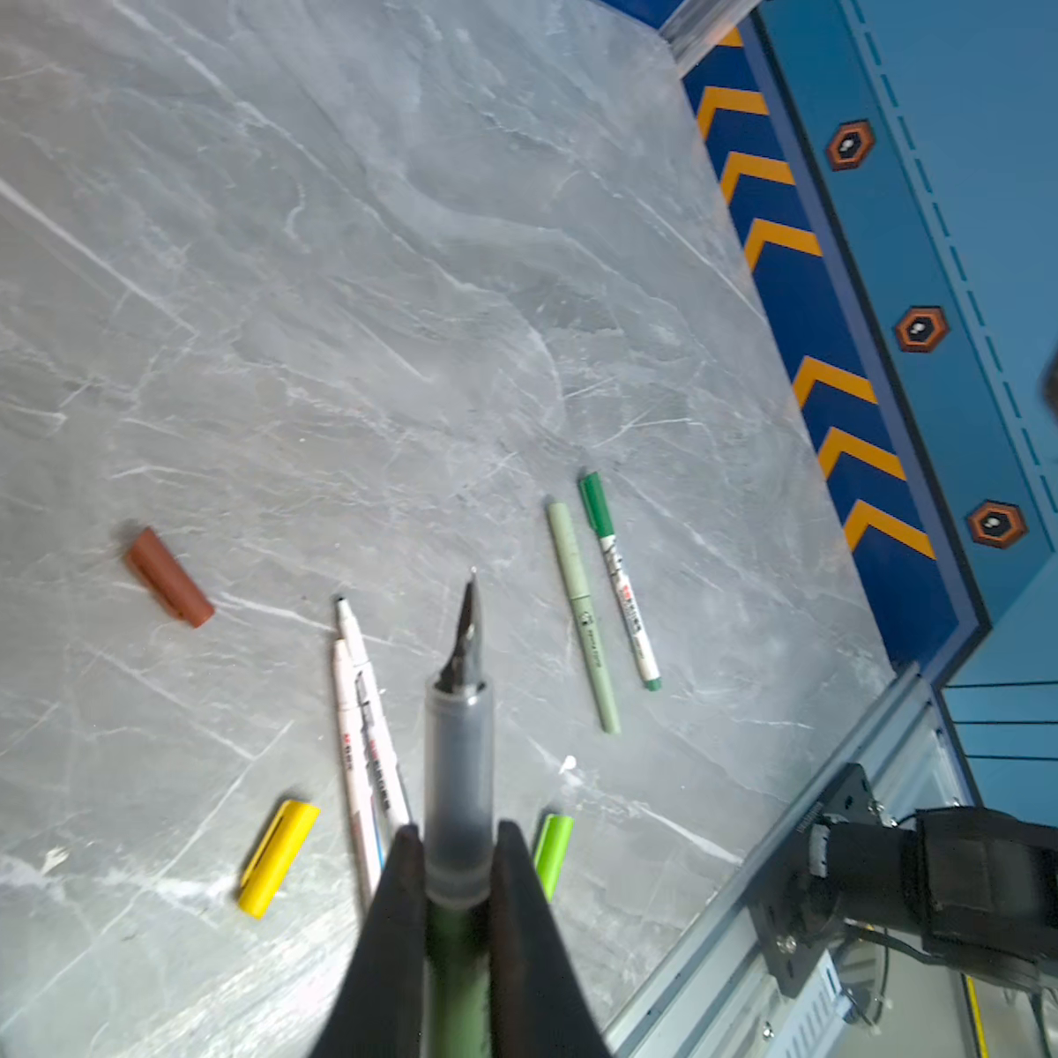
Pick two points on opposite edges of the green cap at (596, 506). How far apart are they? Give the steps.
Physical span ≈ 4.1 cm
Edges: (588, 475), (604, 537)
Span in pixels = √((604 - 588)² + (537 - 475)²) = 64 px
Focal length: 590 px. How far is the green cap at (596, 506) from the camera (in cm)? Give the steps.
Distance = focal length × physical span / span in pixels = 590 × 4.1 / 64 = 37.8 cm
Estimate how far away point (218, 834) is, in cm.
23.5
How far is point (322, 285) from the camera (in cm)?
32.5
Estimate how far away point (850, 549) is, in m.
0.683
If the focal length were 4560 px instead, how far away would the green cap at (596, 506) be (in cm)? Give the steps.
Distance = focal length × physical span / span in pixels = 4560 × 4.1 / 64 = 292.1 cm
